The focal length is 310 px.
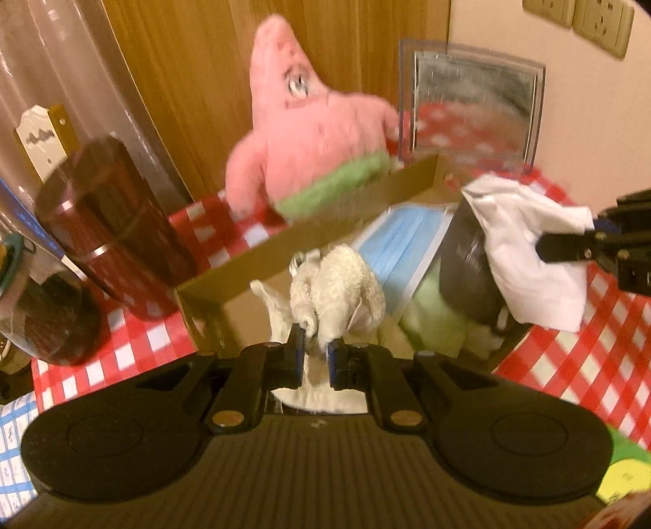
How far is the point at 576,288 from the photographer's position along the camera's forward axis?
141 mm

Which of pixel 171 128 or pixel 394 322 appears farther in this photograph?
pixel 171 128

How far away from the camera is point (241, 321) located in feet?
1.01

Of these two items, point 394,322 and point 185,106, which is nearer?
point 394,322

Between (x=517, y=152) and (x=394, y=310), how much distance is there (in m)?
0.33

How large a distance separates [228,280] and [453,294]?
214mm

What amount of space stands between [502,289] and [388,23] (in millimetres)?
409

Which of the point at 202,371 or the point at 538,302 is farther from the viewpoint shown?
the point at 538,302

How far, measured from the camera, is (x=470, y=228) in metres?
0.25

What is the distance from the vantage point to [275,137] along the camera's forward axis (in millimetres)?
282

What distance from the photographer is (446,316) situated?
0.802ft

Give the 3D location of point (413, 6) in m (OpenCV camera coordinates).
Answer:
(0.148, -0.389, 0.331)

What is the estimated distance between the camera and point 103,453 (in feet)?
0.13

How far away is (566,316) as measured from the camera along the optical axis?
5.74 inches

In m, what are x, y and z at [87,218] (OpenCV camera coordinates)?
(-0.190, -0.033, 0.196)

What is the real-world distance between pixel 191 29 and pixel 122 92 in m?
0.90

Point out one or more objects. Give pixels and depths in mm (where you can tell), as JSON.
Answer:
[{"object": "glass jar", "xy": [45, 309]}, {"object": "open cardboard box", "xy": [326, 227], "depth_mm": 324}, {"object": "cream terry towel", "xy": [338, 284], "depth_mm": 140}, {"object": "dark red canister", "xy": [118, 231], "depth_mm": 225}, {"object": "blue face mask", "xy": [403, 243], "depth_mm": 296}, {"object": "pale green cloth", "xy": [431, 318], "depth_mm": 248}]

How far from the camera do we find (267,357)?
9.1 centimetres
